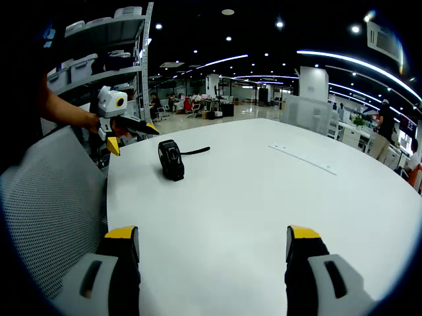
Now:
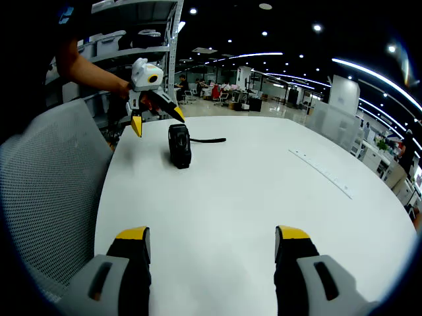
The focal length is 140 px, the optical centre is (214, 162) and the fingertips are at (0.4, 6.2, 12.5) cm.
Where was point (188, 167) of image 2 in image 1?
[183, 178]
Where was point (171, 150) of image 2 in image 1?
[163, 165]
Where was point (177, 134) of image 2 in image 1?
[168, 149]
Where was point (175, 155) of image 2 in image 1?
[169, 169]
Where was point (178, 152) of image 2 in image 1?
[171, 166]
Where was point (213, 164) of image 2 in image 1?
[205, 172]
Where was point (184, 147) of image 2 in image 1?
[176, 161]
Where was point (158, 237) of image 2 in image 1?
[164, 249]
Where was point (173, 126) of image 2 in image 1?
[162, 142]
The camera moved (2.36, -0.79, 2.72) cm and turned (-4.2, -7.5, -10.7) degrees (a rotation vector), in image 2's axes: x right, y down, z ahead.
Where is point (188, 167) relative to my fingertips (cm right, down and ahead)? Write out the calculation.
Same point in image 1: (183, 178)
Lens distortion: small
Corrected for the turn = (183, 178) rotated by (4.2, 7.5, 10.7) degrees = (200, 163)
Disparity in x = 200 - 188 = 12 px
Pixels from centre = 200 - 214 = -14 px
Depth = (focal length * move right - pixels from centre * move ahead) / disparity = (140 * 2.36 - (-14) * 2.72) / 12 = (330.4 - (-38.08)) / 12 = 368.48 / 12 = 30.7 cm
Right of the camera = (x - centre x) * depth / focal length = (188 - 214) * 30.7 / 140 = -5.7 cm
Down from the camera = (y - centre y) * depth / focal length = (167 - 162) * 30.7 / 140 = 1.1 cm
Offset = (right, down, depth) - fingertips = (-5.7, 1.1, 30.7) - (0.4, 6.2, 12.5) = (-6.1, -5.1, 18.2) cm
Would closing now pinch that exact spot? no
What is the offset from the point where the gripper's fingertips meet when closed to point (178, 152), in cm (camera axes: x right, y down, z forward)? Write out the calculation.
Same point in image 1: (171, 166)
Lens distortion: small
Corrected for the turn = (171, 166) rotated by (4.2, 7.5, 10.7) degrees = (191, 150)
Disparity in x = 191 - 178 = 13 px
Pixels from centre = 191 - 214 = -23 px
Depth = (focal length * move right - pixels from centre * move ahead) / disparity = (140 * 2.36 - (-23) * 2.72) / 13 = (330.4 - (-62.56)) / 13 = 392.96 / 13 = 30.2 cm
Right of the camera = (x - centre x) * depth / focal length = (178 - 214) * 30.2 / 140 = -7.8 cm
Down from the camera = (y - centre y) * depth / focal length = (152 - 162) * 30.2 / 140 = -2.2 cm
Offset = (right, down, depth) - fingertips = (-7.8, -2.2, 30.2) - (0.4, 6.2, 12.5) = (-8.2, -8.4, 17.7) cm
Would closing now pinch that exact spot? no
